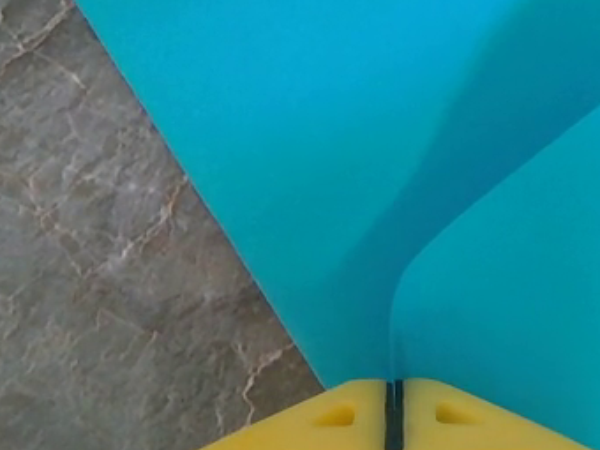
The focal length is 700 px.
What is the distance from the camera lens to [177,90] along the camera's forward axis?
0.327ft

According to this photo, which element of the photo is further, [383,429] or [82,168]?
[82,168]

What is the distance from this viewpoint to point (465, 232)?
0.099m

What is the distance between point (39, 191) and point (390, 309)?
53 mm

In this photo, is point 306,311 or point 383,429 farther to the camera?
point 306,311

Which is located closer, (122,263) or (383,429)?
(383,429)

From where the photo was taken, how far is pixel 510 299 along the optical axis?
0.099 meters

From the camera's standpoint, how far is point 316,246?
0.331 feet

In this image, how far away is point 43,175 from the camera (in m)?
0.103

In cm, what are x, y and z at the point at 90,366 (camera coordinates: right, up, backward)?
(-2.9, -2.0, -10.5)

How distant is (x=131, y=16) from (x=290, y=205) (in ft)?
0.114

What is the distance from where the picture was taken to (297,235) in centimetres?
10.1

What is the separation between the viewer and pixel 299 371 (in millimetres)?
104

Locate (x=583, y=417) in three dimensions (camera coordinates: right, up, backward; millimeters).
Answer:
(41, -28, -100)

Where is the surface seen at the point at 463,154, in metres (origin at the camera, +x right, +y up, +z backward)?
(0.024, 0.010, -0.098)

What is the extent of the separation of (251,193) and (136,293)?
0.072 ft

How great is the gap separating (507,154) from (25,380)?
76 mm

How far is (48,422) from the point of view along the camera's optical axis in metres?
0.107

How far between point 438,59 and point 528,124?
0.053ft

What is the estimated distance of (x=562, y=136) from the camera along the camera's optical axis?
9.6 centimetres

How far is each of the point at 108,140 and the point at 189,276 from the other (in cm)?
2.3
